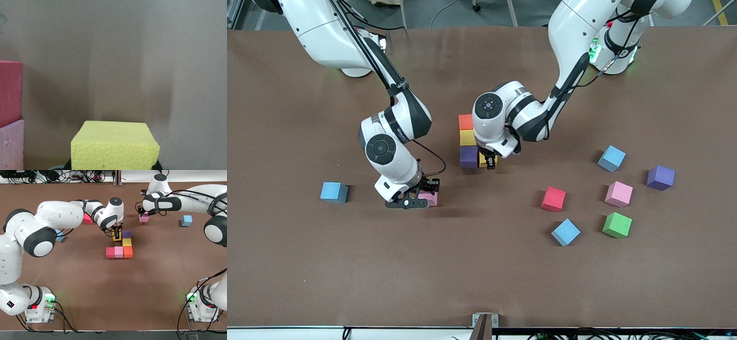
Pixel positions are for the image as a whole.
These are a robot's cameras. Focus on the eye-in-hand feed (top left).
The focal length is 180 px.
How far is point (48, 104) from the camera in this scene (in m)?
0.19

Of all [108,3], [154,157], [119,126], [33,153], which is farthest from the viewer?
[33,153]

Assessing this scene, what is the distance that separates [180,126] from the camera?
0.18 m

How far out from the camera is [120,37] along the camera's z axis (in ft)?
0.58

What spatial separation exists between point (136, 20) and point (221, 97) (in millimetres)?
113

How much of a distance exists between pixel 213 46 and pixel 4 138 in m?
0.21

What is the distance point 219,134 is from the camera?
0.570 feet

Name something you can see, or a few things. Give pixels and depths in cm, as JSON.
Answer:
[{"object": "pale yellow foam cube", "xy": [114, 160], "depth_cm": 11.7}]

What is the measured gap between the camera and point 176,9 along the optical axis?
169mm

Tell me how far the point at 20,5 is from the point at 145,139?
174 millimetres

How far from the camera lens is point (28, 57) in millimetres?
190

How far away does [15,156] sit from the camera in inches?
7.34

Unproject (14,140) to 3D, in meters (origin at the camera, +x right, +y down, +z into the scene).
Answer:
(-0.099, 0.056, 0.184)

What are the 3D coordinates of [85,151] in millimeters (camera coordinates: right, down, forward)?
(-18, 44, 116)

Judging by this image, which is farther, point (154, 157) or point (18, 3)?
point (18, 3)

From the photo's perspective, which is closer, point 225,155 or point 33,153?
point 225,155

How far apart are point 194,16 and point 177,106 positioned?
0.09 m

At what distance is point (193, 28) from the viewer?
16.8 centimetres
